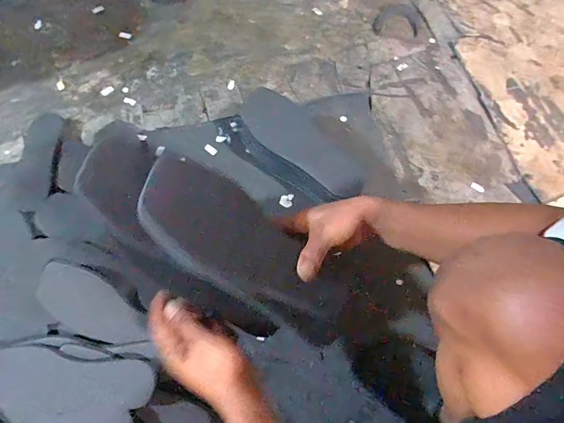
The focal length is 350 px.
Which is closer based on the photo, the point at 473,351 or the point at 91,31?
the point at 473,351

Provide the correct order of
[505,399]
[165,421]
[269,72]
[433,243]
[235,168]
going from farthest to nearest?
1. [269,72]
2. [235,168]
3. [165,421]
4. [433,243]
5. [505,399]

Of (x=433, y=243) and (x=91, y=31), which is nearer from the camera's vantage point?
(x=433, y=243)

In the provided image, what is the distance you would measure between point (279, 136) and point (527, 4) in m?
0.655

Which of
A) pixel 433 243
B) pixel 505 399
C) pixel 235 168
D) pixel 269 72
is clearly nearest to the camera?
pixel 505 399

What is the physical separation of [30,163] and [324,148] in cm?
56.1

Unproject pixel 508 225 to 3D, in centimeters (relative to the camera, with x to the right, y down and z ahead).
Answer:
(25.6, 1.6, 39.8)

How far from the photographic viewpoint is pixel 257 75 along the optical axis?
759mm

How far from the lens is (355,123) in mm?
710

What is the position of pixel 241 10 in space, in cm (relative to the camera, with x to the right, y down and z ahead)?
(-9.4, -46.8, 82.2)

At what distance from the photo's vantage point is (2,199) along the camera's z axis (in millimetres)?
623

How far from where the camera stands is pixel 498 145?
2.322 ft

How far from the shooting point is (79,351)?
505mm

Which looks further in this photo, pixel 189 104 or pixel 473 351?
pixel 189 104

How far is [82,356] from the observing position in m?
0.501

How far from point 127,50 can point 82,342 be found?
605 mm

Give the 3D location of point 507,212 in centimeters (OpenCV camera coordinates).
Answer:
(25.9, 0.1, 40.4)

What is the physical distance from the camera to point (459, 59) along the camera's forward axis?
0.770 metres

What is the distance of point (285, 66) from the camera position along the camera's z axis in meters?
0.772

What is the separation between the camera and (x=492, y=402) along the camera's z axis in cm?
26.1

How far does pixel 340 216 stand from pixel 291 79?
1.506 ft

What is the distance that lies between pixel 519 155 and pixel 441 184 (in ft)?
0.583

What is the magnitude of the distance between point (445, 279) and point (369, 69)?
0.590m
